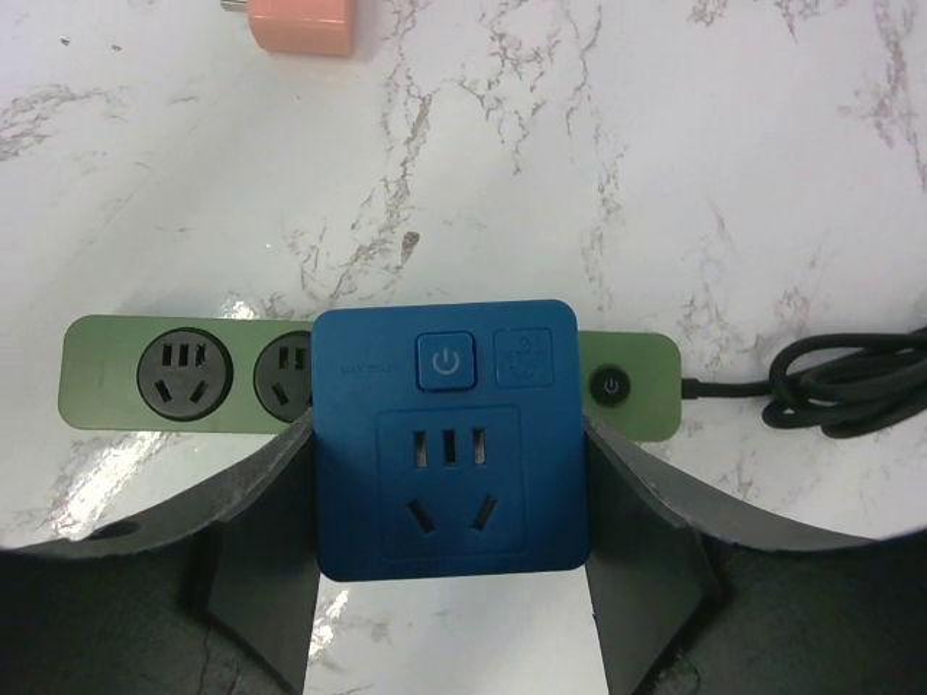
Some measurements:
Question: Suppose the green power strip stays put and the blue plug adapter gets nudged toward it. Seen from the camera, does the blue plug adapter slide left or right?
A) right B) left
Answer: B)

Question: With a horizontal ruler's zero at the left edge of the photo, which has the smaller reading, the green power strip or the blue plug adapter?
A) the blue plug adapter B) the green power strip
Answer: B)

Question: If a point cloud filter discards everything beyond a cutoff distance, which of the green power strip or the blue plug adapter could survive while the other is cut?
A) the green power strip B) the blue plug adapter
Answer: B)

